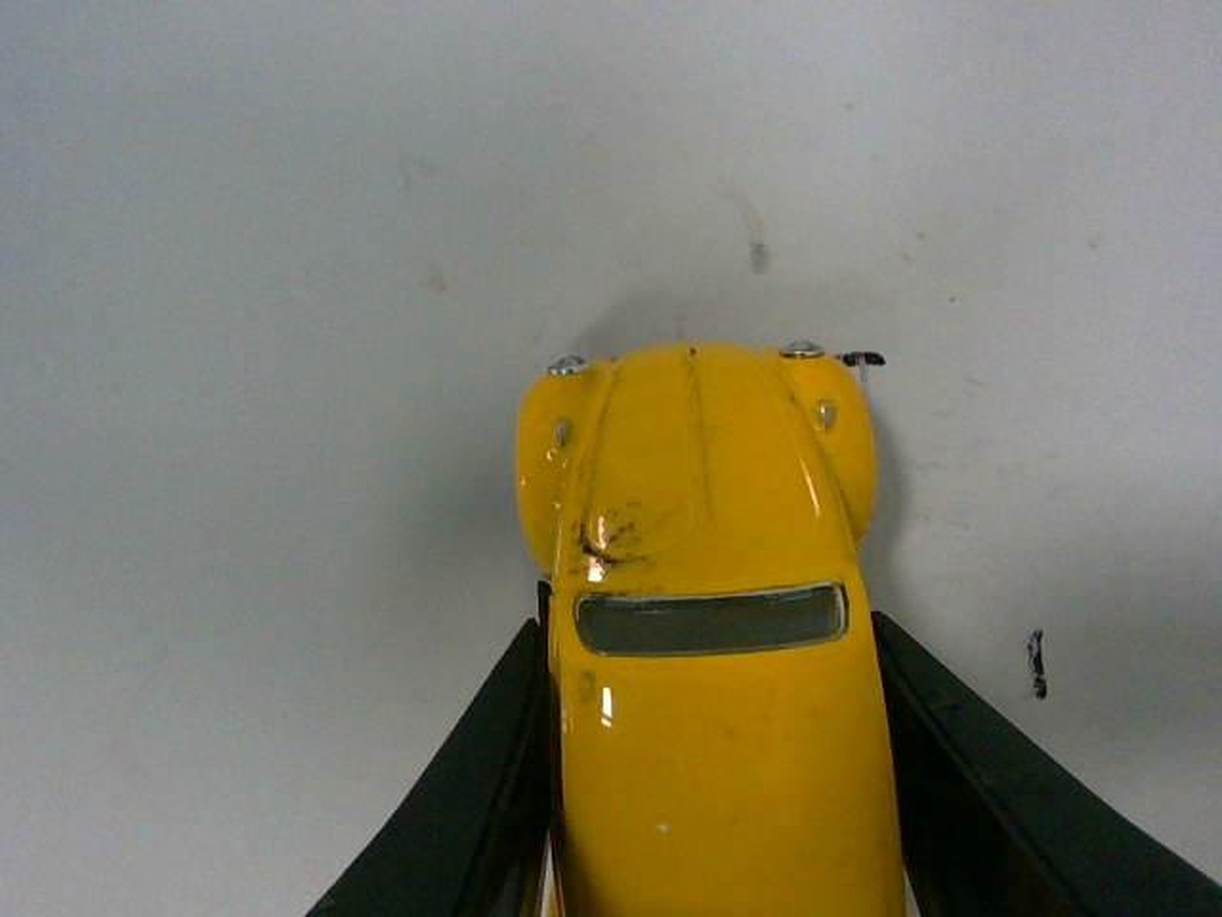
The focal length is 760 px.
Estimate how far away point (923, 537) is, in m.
0.115
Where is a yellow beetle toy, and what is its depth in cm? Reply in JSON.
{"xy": [705, 633], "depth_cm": 8.0}
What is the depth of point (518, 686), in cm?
8.2
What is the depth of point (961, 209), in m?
0.124
